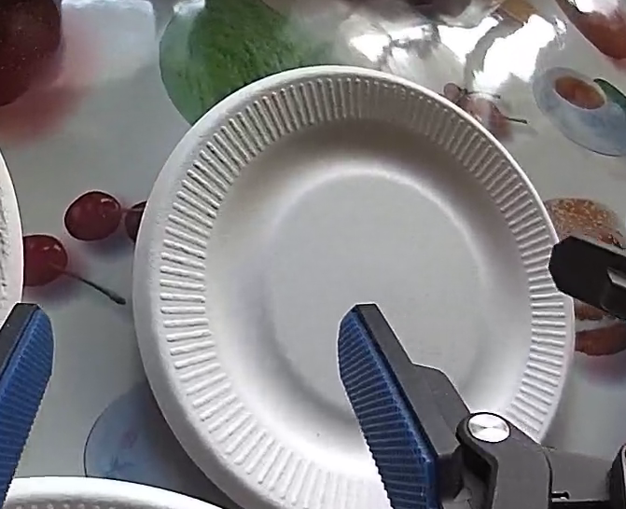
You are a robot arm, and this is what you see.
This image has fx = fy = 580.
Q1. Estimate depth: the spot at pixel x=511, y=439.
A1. Roughly 8.0 cm.

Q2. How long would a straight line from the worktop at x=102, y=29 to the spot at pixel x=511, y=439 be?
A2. Roughly 21.5 cm.

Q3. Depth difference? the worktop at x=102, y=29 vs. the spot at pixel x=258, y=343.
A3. Roughly 2.9 cm.

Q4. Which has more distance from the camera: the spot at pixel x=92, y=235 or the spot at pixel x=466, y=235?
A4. The spot at pixel x=466, y=235.

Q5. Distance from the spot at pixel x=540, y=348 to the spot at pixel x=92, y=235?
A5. Roughly 17.6 cm.

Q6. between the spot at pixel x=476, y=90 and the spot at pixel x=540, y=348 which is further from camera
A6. The spot at pixel x=476, y=90.

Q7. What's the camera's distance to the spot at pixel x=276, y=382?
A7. Roughly 18.1 cm.

